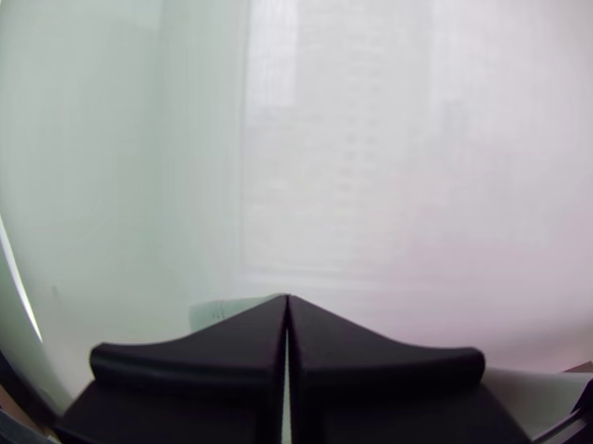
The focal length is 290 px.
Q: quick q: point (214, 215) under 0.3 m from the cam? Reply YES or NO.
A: NO.
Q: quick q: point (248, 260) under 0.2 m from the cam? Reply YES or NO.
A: NO.
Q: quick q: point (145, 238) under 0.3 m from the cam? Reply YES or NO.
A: NO.
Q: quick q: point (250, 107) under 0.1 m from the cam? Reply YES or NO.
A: NO.
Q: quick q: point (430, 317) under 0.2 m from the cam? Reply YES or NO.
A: NO.
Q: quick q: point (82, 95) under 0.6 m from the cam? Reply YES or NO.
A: YES.
